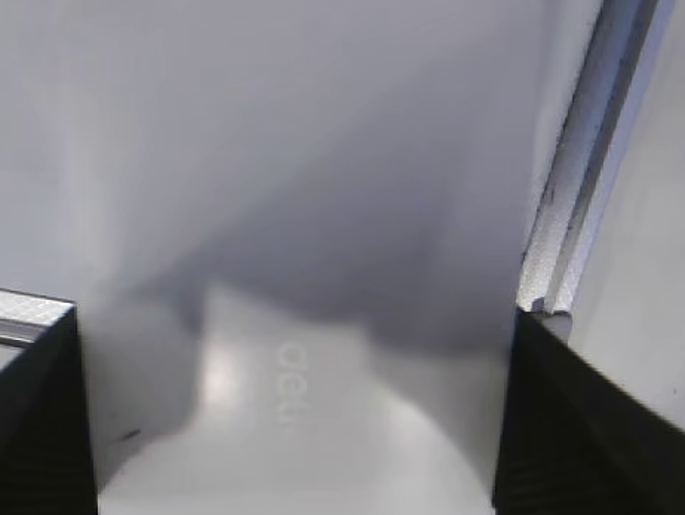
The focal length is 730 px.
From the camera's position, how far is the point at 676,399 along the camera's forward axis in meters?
0.266

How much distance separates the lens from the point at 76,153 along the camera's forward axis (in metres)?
0.219

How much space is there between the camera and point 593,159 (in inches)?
8.80

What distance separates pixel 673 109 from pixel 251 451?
176 mm

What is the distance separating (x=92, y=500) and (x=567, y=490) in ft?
0.215

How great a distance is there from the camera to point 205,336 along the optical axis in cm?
10.1

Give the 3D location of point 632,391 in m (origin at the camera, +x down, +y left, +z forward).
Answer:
(0.045, -0.100, 0.265)

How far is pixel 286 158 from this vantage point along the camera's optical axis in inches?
3.64

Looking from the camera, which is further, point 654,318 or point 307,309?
point 654,318

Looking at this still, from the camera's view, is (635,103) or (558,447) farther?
(635,103)

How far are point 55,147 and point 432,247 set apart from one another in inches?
6.38

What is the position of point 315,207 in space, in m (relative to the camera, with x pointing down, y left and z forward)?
(-0.007, 0.004, 0.095)

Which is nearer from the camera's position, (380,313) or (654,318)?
(380,313)

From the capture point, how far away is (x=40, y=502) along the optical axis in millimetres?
88

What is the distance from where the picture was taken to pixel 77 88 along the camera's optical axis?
0.211 m

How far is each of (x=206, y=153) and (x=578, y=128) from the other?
0.157m

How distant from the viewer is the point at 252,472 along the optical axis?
110mm

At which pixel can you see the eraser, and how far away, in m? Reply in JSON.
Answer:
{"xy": [295, 460], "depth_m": 0.109}
